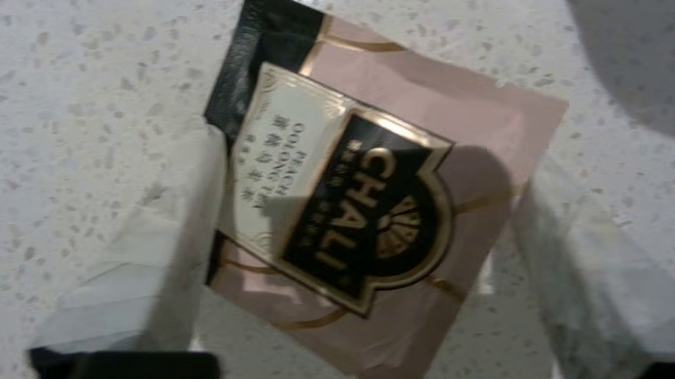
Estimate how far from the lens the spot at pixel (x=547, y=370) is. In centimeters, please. about 12.3 centimeters
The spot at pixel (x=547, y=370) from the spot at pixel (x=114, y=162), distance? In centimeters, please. about 14.3 centimeters
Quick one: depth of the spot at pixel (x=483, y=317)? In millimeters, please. about 117 millimeters
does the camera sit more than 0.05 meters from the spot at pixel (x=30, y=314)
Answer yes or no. yes
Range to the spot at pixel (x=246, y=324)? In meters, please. about 0.119 meters
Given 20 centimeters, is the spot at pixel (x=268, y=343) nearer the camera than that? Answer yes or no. yes
